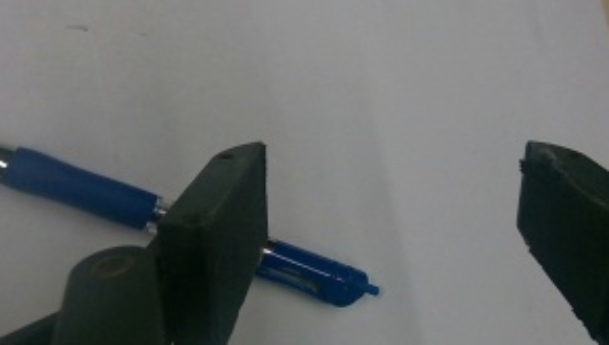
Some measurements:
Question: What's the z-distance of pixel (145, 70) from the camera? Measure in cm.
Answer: 15.9 cm.

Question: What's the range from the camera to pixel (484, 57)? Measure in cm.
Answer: 25.2 cm.

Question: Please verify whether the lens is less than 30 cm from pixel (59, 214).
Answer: Yes.

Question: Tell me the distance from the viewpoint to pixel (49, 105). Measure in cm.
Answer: 14.4 cm.

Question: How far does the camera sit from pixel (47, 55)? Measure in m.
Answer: 0.145 m.

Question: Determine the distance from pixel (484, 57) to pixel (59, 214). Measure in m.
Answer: 0.222 m.

